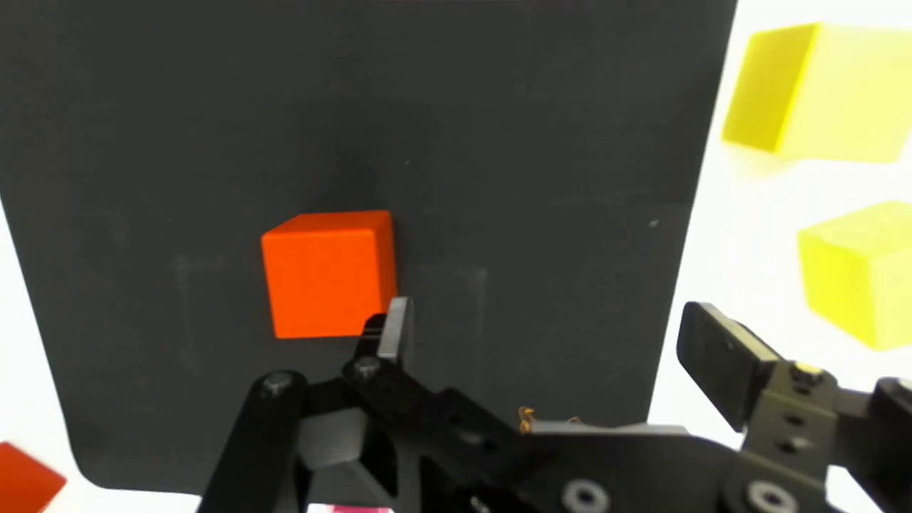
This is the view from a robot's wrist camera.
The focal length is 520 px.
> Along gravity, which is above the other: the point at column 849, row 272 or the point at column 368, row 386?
The point at column 368, row 386.
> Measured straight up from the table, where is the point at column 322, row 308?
~61 mm.
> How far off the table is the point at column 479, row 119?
~0 mm.
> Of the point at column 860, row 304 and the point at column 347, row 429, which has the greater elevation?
The point at column 347, row 429.
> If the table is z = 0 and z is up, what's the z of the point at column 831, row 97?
~57 mm.
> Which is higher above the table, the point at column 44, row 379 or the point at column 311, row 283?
The point at column 311, row 283.
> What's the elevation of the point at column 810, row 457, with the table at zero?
~204 mm.
